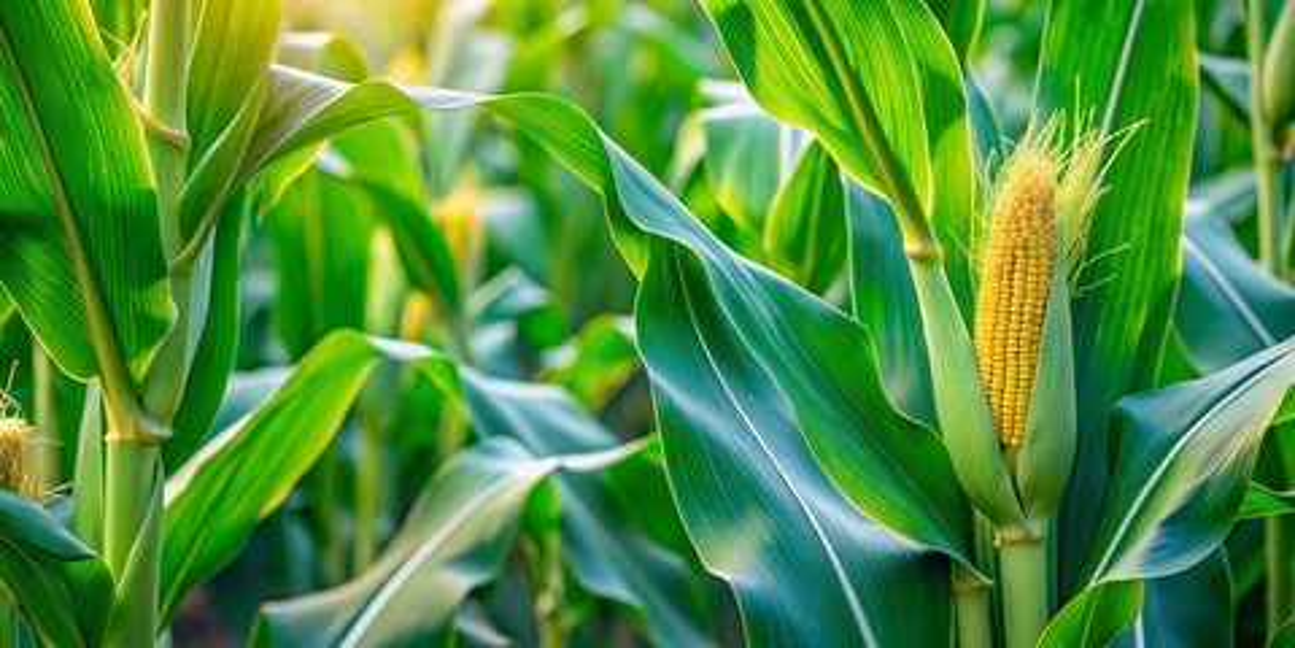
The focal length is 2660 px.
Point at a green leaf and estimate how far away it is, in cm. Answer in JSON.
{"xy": [767, 330], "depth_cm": 152.6}
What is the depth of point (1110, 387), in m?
1.573
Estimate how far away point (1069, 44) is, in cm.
161.7
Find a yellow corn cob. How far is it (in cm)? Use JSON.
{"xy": [1015, 290], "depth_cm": 145.1}
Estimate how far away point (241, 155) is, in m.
1.498
